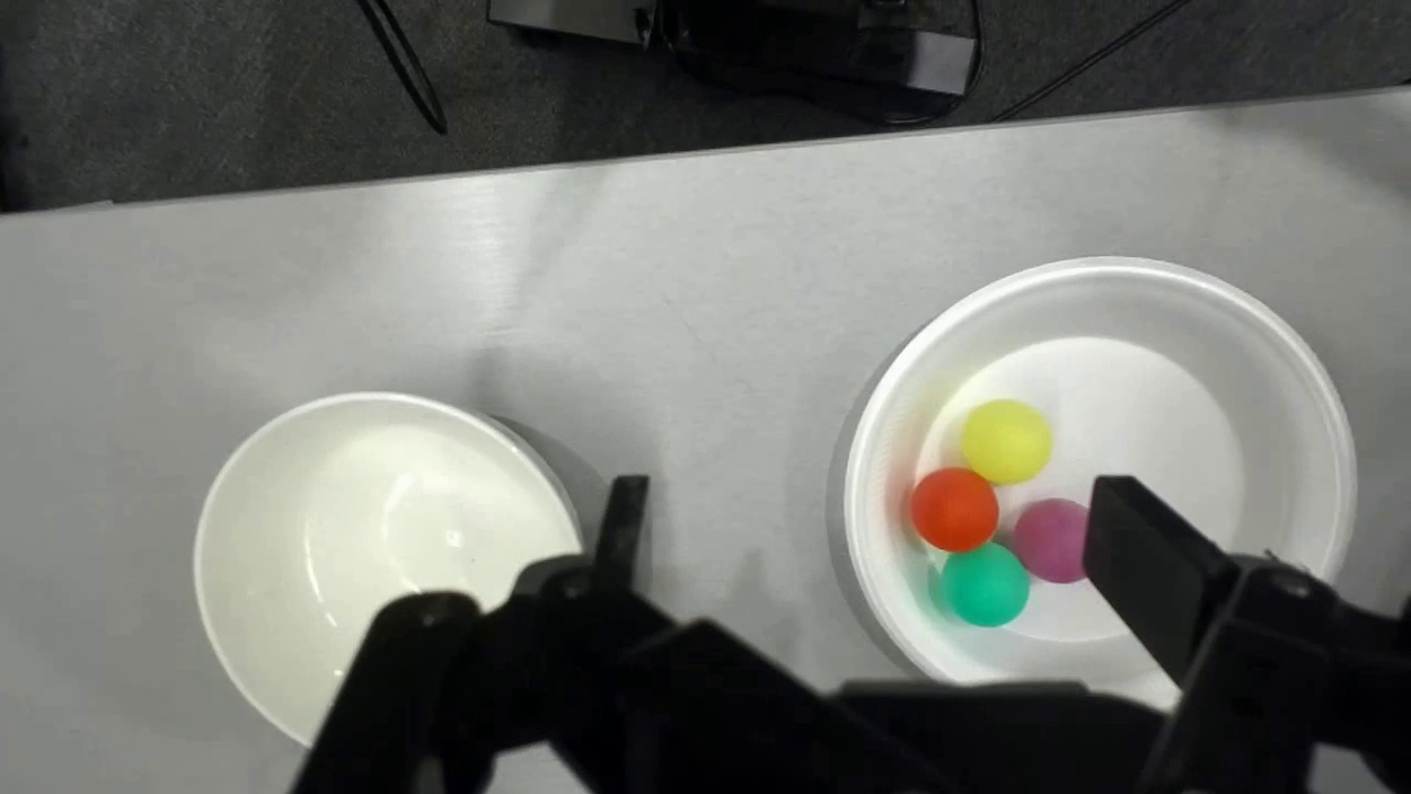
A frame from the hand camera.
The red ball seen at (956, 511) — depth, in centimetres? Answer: around 36.1 centimetres
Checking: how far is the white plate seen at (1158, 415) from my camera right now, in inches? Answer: around 15.1 inches
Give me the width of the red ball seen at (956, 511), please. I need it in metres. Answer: around 0.039 metres
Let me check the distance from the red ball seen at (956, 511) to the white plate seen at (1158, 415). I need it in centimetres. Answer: around 11.3 centimetres
